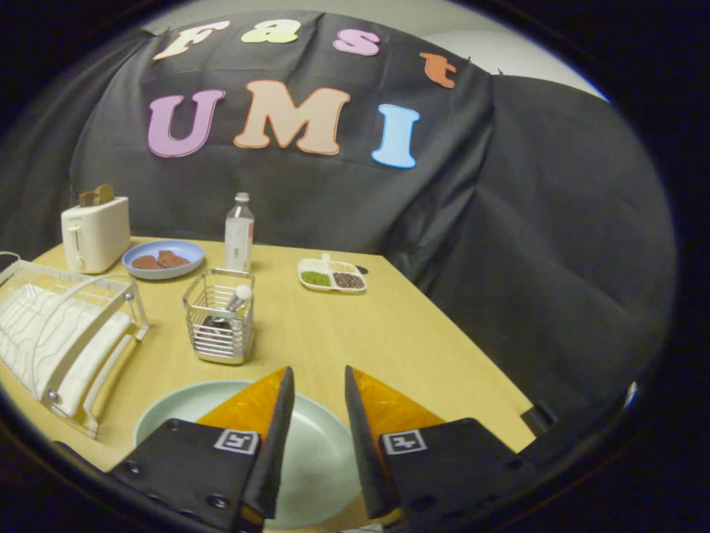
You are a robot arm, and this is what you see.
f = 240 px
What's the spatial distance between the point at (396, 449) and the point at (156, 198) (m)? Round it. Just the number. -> 0.96
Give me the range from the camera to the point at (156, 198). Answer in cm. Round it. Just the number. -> 61
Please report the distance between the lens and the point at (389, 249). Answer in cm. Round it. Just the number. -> 96
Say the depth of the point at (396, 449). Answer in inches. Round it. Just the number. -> 2
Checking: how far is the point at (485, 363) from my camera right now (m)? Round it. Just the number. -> 0.40
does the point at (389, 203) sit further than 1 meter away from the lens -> no
